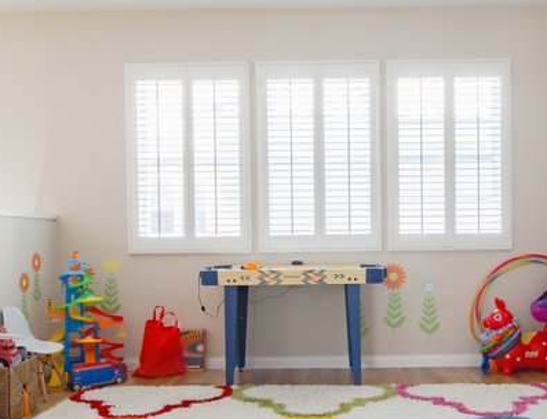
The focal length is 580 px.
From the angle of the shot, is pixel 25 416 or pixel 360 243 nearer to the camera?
pixel 25 416

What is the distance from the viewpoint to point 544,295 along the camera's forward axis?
3.92 m

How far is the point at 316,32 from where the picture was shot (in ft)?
14.3

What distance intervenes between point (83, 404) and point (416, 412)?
192 cm

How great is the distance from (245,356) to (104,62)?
2.44 metres

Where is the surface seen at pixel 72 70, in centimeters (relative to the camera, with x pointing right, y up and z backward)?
(-149, 103, -456)

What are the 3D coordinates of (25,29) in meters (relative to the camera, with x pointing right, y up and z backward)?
(-1.83, 1.33, -4.59)

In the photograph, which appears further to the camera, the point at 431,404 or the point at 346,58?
the point at 346,58

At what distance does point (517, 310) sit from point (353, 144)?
172 cm

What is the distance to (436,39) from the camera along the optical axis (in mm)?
4264

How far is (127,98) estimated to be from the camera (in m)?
4.49

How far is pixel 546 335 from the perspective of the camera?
3841 millimetres

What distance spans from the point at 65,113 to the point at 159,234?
3.79 feet

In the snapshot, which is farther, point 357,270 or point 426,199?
point 426,199

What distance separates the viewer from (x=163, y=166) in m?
4.43

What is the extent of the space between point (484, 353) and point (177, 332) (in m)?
2.17

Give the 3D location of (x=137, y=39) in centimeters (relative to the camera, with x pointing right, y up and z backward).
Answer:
(-100, 127, -452)

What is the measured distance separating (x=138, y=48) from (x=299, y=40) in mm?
1210

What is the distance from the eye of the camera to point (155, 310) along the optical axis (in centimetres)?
427

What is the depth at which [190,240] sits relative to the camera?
14.3 ft

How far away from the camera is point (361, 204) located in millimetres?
4243
